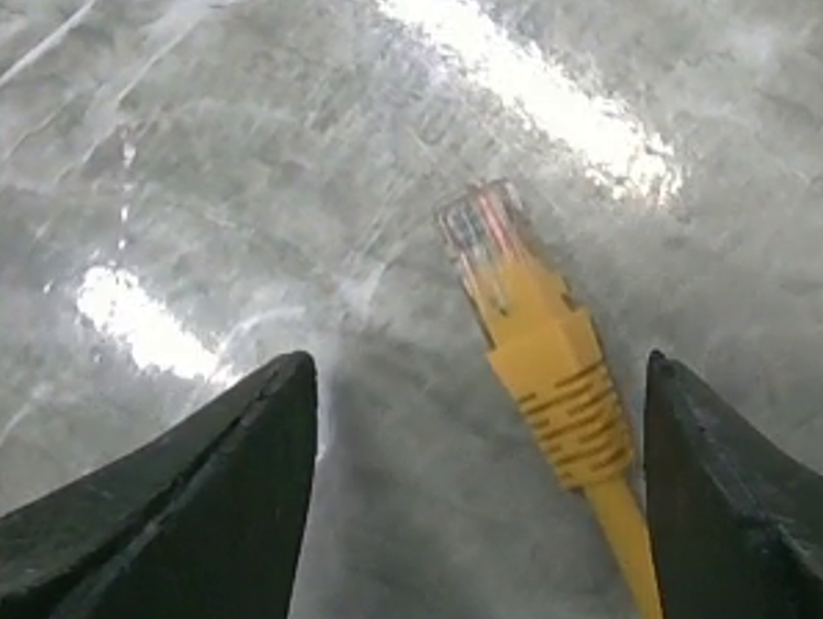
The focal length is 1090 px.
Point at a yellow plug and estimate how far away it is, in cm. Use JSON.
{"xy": [542, 349], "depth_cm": 14.9}
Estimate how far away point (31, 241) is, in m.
0.167
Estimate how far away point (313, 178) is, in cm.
16.3
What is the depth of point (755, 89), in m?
0.158
